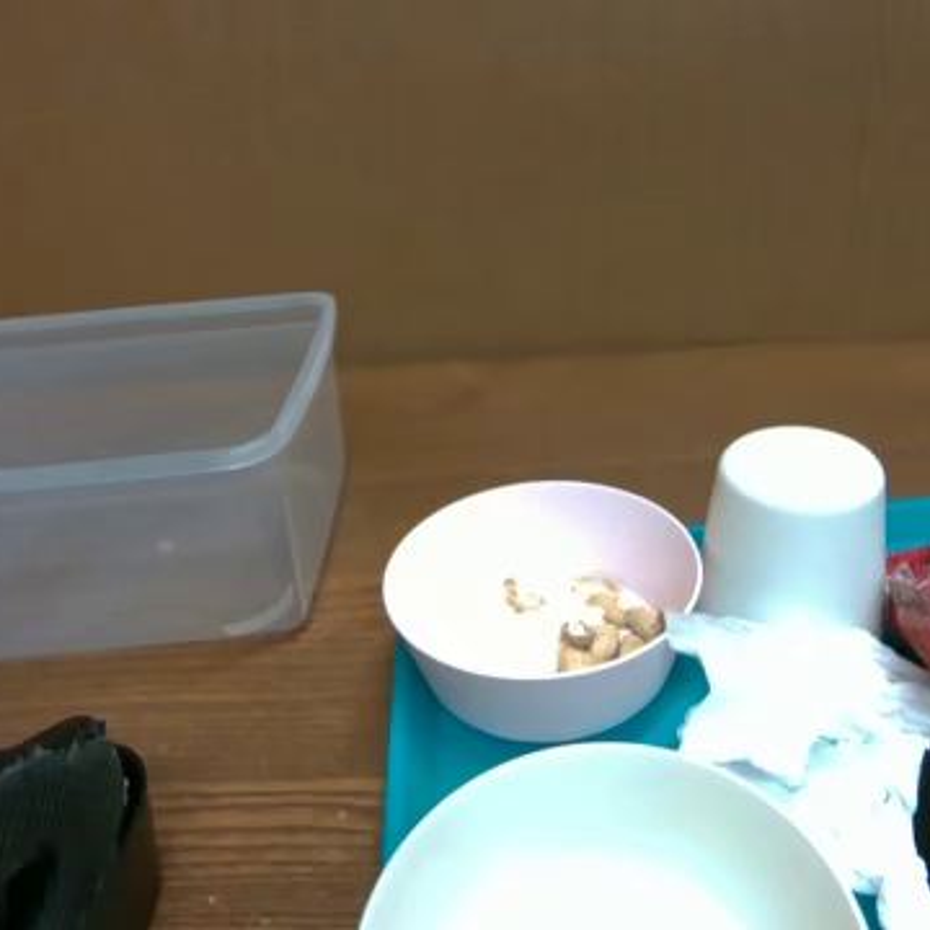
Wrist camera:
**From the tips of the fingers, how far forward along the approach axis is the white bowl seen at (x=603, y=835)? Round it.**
10 cm.

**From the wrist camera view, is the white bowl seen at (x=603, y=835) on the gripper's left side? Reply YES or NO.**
NO.

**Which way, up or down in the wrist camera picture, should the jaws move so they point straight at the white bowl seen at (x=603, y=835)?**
Down.

